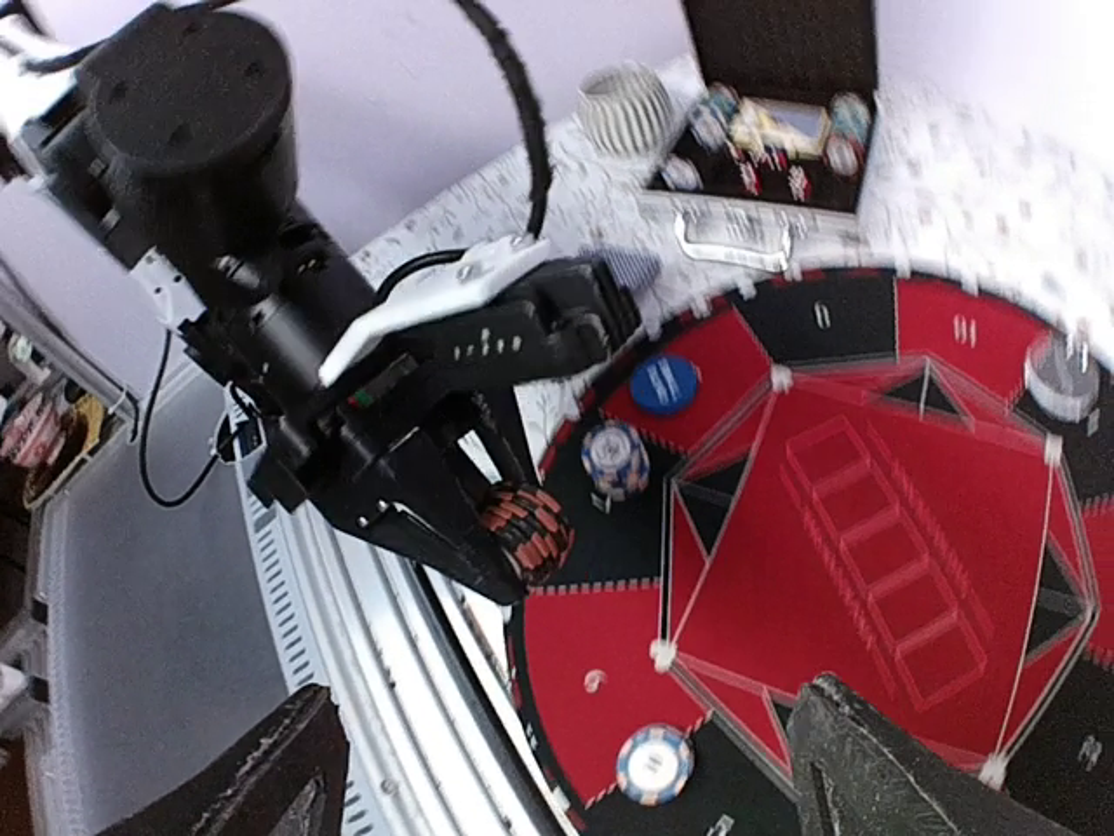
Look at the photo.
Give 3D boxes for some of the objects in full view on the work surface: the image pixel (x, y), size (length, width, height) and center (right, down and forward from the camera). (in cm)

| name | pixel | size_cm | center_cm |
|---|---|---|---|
| blue and white spool | [615, 457] | [4.5, 4.1, 2.3] | [4.1, 2.9, 39.1] |

